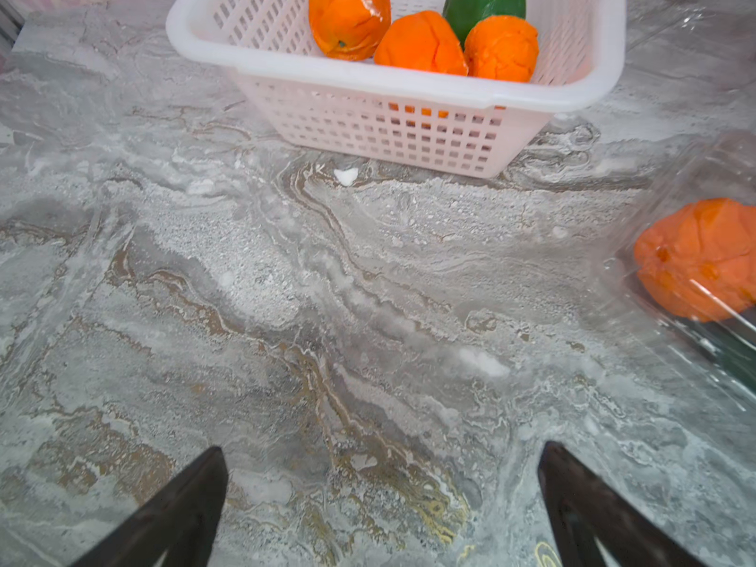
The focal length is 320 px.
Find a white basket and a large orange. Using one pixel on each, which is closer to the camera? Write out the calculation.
White basket: pixel (446, 123), depth: about 20.0 cm
Large orange: pixel (421, 44), depth: about 22.7 cm
Depths: 20.0 < 22.7
Closer to the camera: white basket
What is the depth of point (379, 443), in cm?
19.7
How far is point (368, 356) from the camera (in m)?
0.217
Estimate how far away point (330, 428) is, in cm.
20.2
